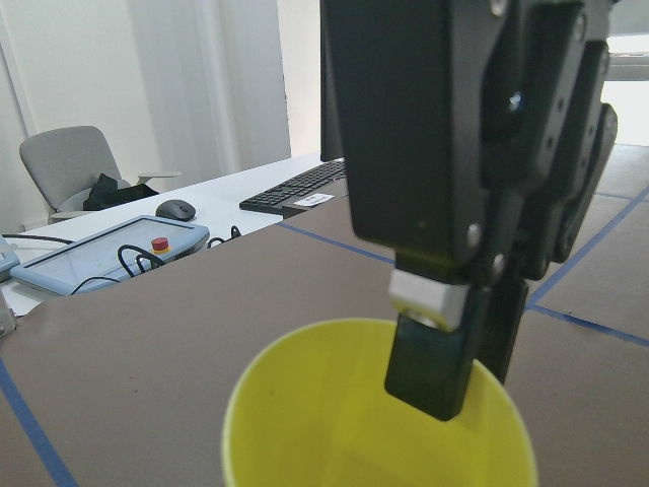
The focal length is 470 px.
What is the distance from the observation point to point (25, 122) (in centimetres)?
207.3

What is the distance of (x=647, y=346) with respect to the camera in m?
0.41

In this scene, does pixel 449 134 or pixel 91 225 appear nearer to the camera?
pixel 449 134

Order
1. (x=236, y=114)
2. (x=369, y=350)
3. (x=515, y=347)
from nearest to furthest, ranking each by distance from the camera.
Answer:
1. (x=369, y=350)
2. (x=515, y=347)
3. (x=236, y=114)

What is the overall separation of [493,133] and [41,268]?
0.88 meters

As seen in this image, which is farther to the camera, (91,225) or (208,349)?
(91,225)

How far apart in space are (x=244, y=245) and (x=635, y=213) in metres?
0.57

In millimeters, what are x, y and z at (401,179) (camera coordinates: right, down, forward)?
(18, -16, 110)

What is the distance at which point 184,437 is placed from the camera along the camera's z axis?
1.134ft

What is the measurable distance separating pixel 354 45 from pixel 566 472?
30.8cm

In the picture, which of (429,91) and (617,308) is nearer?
(429,91)

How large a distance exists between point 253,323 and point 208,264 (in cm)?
16.5

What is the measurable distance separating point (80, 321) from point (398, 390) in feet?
1.51

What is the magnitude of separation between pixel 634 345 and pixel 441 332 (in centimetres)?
37.5

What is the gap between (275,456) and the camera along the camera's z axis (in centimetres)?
13.8

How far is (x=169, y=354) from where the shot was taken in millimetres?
441

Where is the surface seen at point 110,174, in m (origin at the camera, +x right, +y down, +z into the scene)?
(-0.904, -0.301, 1.984)

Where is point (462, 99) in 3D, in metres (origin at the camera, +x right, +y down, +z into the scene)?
(0.029, -0.030, 0.098)

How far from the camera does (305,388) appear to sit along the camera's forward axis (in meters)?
0.15

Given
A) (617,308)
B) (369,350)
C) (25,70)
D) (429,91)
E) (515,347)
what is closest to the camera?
(429,91)

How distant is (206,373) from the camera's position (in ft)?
1.35

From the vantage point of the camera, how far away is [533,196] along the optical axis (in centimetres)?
15.0

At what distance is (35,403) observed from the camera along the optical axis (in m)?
0.39
